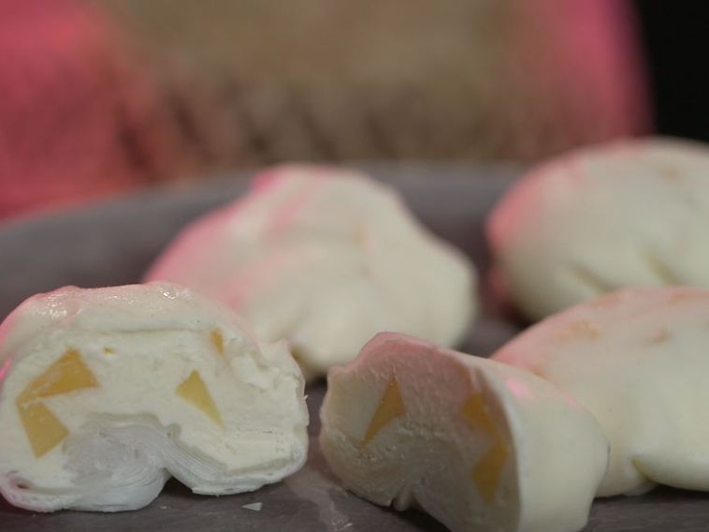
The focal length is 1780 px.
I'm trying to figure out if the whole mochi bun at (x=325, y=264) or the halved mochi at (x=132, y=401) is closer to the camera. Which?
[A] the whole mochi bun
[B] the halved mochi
B
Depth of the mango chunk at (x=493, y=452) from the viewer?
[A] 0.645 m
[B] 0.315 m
B
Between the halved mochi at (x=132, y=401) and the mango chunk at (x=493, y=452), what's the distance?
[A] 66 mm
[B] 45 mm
A
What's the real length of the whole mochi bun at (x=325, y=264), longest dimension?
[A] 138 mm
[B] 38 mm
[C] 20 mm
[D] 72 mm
D
